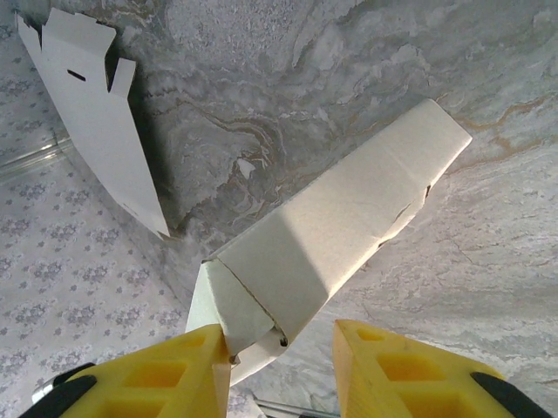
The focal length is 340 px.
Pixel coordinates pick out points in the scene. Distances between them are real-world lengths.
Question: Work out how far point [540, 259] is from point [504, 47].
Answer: 9.9 centimetres

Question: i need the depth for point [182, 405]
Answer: 5.5 centimetres

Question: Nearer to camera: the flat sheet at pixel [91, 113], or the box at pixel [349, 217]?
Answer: The box

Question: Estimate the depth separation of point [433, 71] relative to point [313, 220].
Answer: 4.4 centimetres

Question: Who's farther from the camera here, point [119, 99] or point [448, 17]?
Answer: Point [119, 99]

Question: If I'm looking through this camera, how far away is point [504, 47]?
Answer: 12.8 centimetres

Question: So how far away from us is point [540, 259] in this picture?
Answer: 16.0 centimetres

